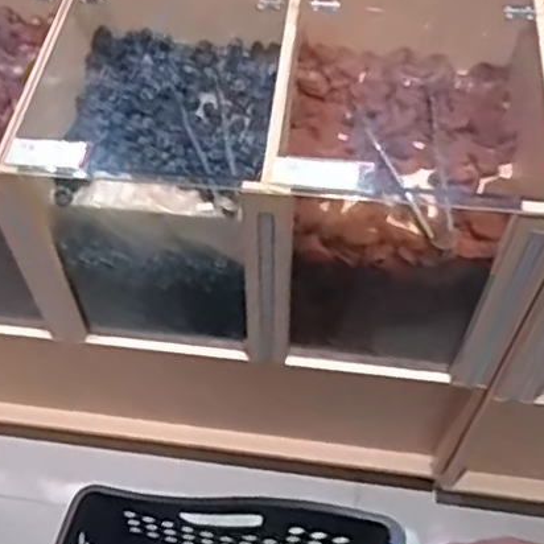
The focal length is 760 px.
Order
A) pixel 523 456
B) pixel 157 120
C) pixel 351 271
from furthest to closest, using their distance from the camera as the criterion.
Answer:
1. pixel 523 456
2. pixel 157 120
3. pixel 351 271

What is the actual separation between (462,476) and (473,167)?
2.373 feet

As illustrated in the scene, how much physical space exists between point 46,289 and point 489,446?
90.2 centimetres

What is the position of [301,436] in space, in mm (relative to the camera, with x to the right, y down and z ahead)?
(59, 339, 1575)

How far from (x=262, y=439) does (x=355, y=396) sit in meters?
0.232

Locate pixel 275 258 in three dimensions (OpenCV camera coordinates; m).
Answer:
(0.003, -0.019, 1.013)

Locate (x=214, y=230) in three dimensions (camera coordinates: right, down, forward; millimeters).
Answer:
(-80, -57, 1040)

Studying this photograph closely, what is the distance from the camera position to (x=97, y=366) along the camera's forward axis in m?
1.532

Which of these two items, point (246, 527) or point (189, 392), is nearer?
point (246, 527)

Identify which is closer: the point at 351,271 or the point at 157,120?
the point at 351,271

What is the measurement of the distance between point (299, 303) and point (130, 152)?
0.334m

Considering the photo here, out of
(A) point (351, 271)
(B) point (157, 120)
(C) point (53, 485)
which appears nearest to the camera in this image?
(A) point (351, 271)

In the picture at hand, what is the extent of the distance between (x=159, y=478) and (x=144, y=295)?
708mm

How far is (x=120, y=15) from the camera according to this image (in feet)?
3.955

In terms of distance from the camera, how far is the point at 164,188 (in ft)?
3.388

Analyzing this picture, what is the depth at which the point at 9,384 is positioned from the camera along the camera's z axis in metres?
1.568

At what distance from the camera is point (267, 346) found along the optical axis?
1.202 meters

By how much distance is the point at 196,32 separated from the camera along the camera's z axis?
1240mm

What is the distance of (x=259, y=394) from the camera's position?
1.530m

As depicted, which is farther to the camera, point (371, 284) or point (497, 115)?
point (497, 115)

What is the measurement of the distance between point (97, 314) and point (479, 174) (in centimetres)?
60.4

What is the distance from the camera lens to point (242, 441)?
62.57 inches

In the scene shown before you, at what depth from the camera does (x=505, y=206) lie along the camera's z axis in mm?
867
